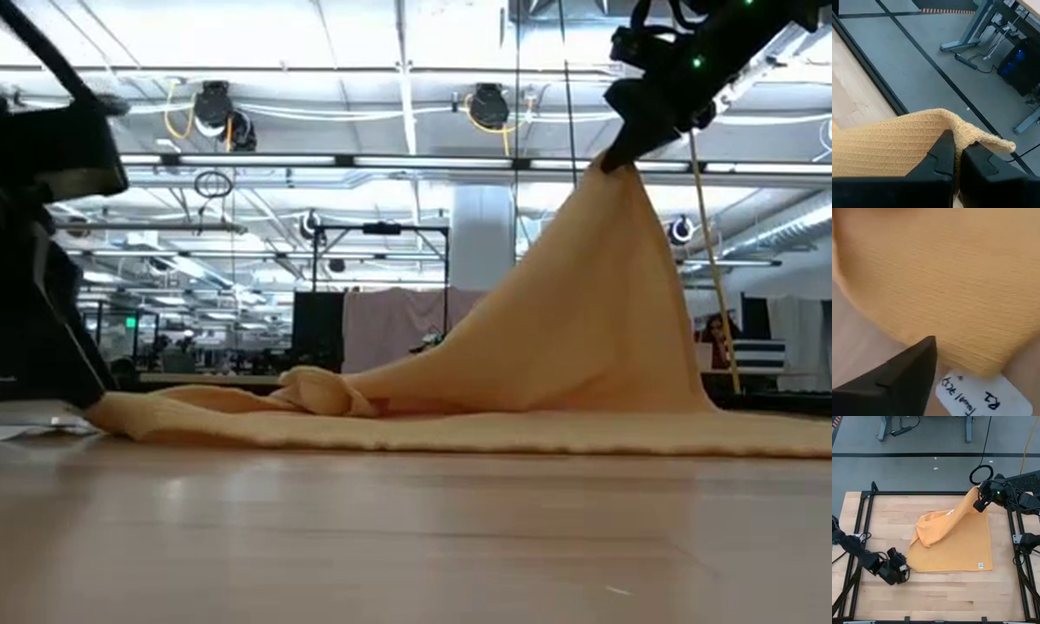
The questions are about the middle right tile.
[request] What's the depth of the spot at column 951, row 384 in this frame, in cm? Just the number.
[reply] 12
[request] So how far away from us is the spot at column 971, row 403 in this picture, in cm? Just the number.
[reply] 11
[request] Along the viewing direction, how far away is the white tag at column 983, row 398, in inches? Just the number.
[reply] 4
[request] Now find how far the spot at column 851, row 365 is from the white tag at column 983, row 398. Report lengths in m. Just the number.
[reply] 0.08
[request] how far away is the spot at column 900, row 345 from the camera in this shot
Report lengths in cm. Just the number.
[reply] 14
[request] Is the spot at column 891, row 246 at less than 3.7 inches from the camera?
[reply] no
